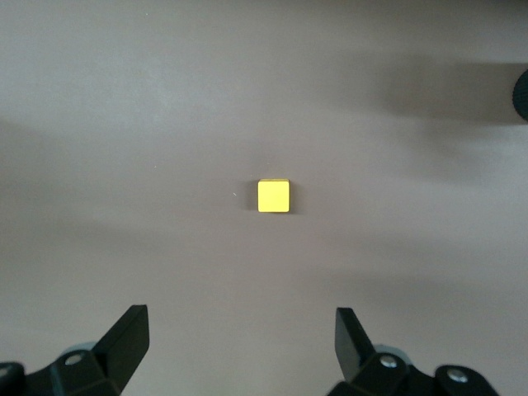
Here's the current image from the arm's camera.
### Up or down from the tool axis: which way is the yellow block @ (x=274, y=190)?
up

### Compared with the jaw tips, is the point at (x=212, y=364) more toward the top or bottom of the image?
bottom

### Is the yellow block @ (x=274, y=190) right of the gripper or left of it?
right

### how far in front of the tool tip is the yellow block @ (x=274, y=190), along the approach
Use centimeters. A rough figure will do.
36 cm

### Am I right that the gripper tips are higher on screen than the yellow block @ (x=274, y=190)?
no

